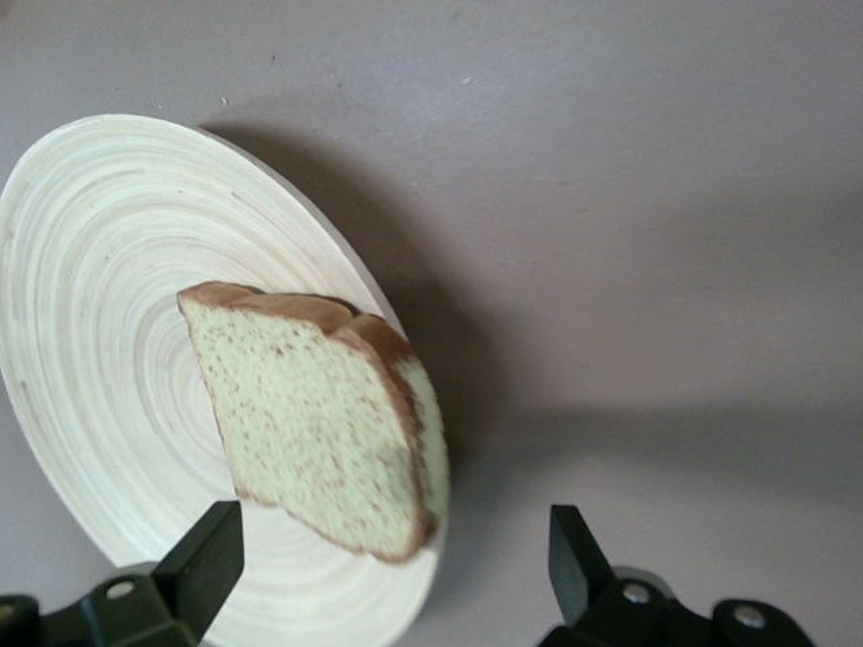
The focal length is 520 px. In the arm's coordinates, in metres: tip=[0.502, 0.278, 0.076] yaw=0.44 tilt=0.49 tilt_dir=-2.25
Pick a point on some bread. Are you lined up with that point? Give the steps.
Bread: pixel (324, 419)
Going straight down, the gripper lands at: (431, 477)
Error right in the picture ≈ -0.047 m
Error up in the picture ≈ 0.011 m
Picture right, in the arm's axes = (cos(yaw), sin(yaw)) = (cos(0.44), sin(0.44)) = (0.905, 0.426)
Picture up, in the arm's axes = (-sin(yaw), cos(yaw)) = (-0.426, 0.905)
Move = error right × picture right + error up × picture up = -0.047 × (0.905, 0.426) + 0.011 × (-0.426, 0.905) = (-0.047, -0.010) m
Target = tip + move = (0.502, 0.278) + (-0.047, -0.010) = (0.455, 0.268) m
Distance to move = √((-0.047)² + (-0.010)²) = 0.048 m
Lined up (within 0.02 m)? 0.048 ≥ 0.02, so no
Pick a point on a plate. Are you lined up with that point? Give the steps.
Plate: pixel (95, 295)
Going straight down, the gripper lands at: (431, 477)
Error right in the picture ≈ -0.231 m
Error up in the picture ≈ 0.033 m
Picture right, in the arm's axes = (cos(yaw), sin(yaw)) = (cos(0.44), sin(0.44)) = (0.905, 0.426)
Picture up, in the arm's axes = (-sin(yaw), cos(yaw)) = (-0.426, 0.905)
Move = error right × picture right + error up × picture up = -0.231 × (0.905, 0.426) + 0.033 × (-0.426, 0.905) = (-0.223, -0.069) m
Target = tip + move = (0.502, 0.278) + (-0.223, -0.069) = (0.279, 0.209) m
Distance to move = √((-0.223)² + (-0.069)²) = 0.233 m
Lined up (within 0.02 m)? 0.233 ≥ 0.02, so no
